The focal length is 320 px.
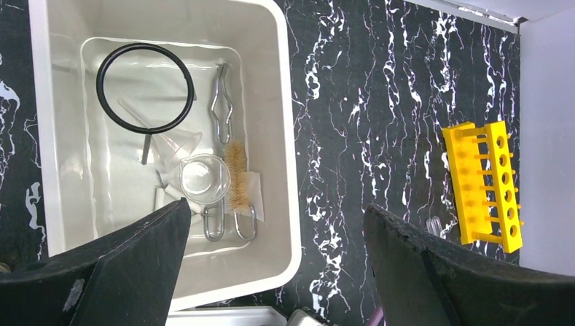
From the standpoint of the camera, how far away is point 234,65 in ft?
1.381

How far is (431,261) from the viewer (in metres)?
0.082

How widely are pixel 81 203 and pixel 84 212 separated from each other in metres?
0.011

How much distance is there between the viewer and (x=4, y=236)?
1.086 ft

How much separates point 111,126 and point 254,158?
17.6 centimetres

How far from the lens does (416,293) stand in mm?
90

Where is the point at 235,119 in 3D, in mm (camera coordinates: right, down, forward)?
(-71, -58, 423)

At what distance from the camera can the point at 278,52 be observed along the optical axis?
0.312 m

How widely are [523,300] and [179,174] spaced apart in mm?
396

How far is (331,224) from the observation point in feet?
1.660

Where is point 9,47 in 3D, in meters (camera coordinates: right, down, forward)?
(-0.307, -0.127, 0.337)

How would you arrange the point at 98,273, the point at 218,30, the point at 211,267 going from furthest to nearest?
1. the point at 218,30
2. the point at 211,267
3. the point at 98,273

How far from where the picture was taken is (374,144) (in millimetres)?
546

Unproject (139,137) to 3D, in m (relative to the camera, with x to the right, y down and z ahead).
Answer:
(-0.185, -0.032, 0.387)

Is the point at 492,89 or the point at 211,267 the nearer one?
the point at 211,267

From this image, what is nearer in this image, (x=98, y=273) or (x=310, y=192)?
(x=98, y=273)

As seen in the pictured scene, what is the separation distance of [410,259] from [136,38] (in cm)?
37.7

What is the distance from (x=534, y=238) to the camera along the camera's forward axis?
2.338 ft

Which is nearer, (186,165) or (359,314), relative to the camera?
(186,165)

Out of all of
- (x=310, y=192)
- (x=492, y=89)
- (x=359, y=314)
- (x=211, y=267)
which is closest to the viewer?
(x=211, y=267)

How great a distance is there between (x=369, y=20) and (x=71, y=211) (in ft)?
1.702

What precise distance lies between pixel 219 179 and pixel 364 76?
0.306m

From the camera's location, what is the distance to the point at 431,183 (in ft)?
1.972
